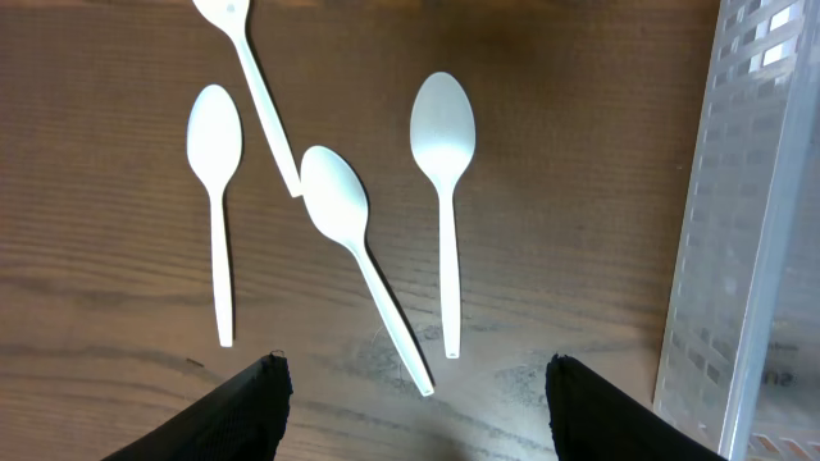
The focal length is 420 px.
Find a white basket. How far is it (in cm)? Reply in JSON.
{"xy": [745, 311], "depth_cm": 15.2}
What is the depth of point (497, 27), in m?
0.231
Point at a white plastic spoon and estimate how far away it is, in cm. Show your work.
Location: (214, 127)
Edges: (214, 85), (214, 304)
Size in the image = 304 - 85 = 219 px
True size ≈ 14.1 cm
Distance = focal length × true size / size in the image = 420 × 14.1 / 219 = 27.0 cm
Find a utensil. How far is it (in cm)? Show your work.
Location: (442, 123)
Edges: (442, 72), (442, 327)
Size in the image = 327 - 72 = 255 px
True size ≈ 15.1 cm
Distance = focal length × true size / size in the image = 420 × 15.1 / 255 = 24.9 cm
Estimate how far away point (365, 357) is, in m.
0.266
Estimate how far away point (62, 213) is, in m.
0.286
